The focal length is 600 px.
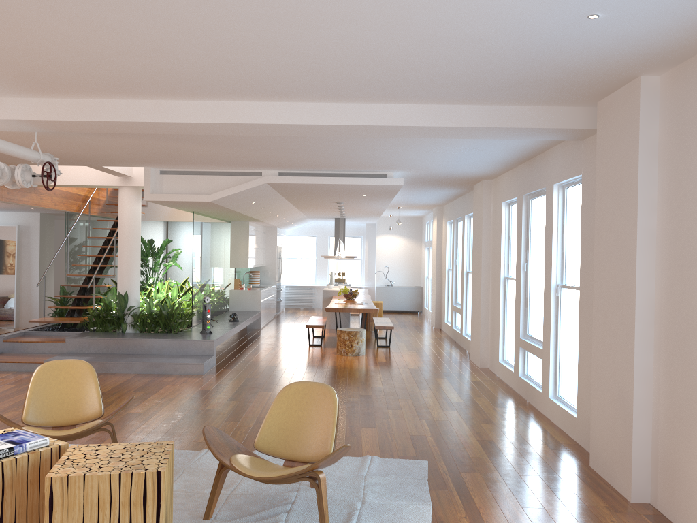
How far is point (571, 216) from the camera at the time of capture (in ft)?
19.1

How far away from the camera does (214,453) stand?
349 cm

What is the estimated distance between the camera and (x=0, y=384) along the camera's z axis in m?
7.12

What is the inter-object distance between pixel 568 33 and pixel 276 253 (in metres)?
12.5

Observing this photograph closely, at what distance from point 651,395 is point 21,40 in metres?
4.45

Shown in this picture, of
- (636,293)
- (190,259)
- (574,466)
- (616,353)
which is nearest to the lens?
(636,293)

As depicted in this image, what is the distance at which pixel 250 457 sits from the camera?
12.0 ft

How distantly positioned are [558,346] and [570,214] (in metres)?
1.31

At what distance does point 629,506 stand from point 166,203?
6745 millimetres

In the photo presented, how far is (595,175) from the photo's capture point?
15.2 feet

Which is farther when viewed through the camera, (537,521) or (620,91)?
(620,91)

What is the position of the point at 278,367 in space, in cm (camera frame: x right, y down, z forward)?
(-98, 149, 849)

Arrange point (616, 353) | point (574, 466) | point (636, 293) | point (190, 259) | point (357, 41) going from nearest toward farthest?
1. point (357, 41)
2. point (636, 293)
3. point (616, 353)
4. point (574, 466)
5. point (190, 259)

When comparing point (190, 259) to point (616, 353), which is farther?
point (190, 259)

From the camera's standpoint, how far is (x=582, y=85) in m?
4.18

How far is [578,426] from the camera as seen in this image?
206 inches

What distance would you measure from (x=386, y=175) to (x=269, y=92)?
374 cm

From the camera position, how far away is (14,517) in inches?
123

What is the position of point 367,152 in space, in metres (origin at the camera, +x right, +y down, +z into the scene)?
(0.20, -1.18, 6.50)

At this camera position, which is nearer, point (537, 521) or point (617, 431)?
point (537, 521)

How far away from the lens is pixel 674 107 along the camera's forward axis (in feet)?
12.3

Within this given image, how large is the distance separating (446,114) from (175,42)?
2205 millimetres

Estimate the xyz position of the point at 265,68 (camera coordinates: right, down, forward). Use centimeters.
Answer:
(-54, -125, 392)
